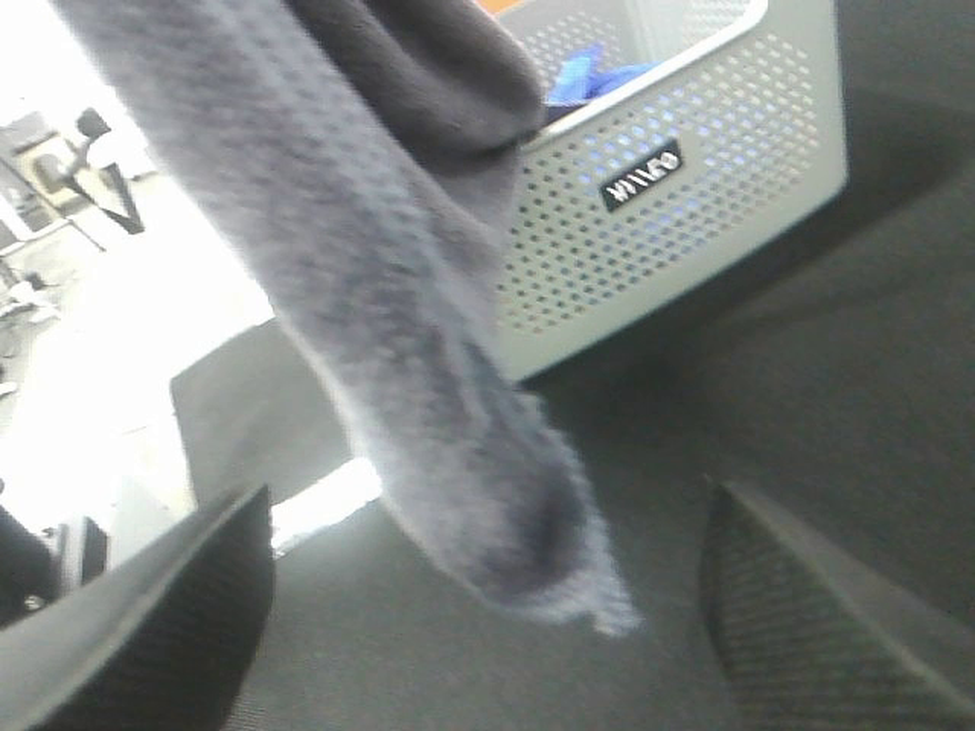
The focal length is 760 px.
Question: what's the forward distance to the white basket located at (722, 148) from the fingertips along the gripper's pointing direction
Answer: Around 38.4 centimetres forward.

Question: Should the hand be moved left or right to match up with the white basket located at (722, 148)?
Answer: I'd say right.

